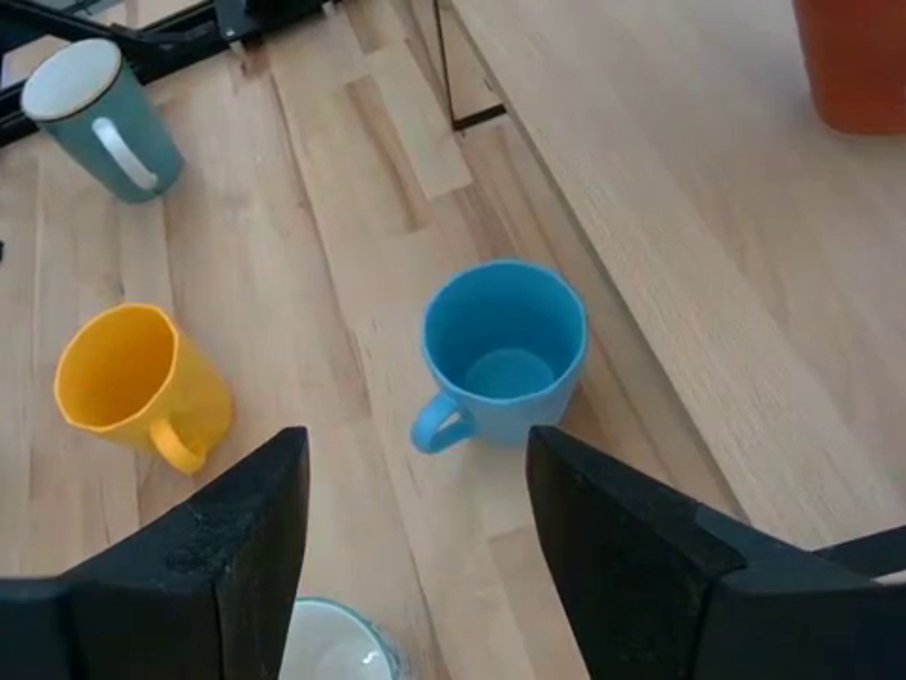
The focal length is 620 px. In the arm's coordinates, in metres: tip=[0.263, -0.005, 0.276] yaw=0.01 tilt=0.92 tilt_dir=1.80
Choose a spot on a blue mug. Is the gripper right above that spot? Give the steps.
Blue mug: pixel (504, 359)
Where the gripper would land: (519, 624)
Gap right in the image ≈ 0.010 m (measured parallel to the ground, though from here the point appears left of the landing spot)
Gap up in the image ≈ 0.164 m
Image right, in the arm's axes = (cos(yaw), sin(yaw)) = (cos(0.01), sin(0.01)) = (1.000, 0.010)
Image up, in the arm's axes = (-sin(yaw), cos(yaw)) = (-0.010, 1.000)
Move = gap right × image right + gap up × image up = 0.010 × (1.000, 0.010) + 0.164 × (-0.010, 1.000) = (0.008, 0.164) m
New position = tip + move = (0.263, -0.005) + (0.008, 0.164) = (0.271, 0.159) m
Distance to move = √(0.008² + 0.164²) = 0.164 m
Lined up (within 0.02 m)? 0.164 ≥ 0.02, so no
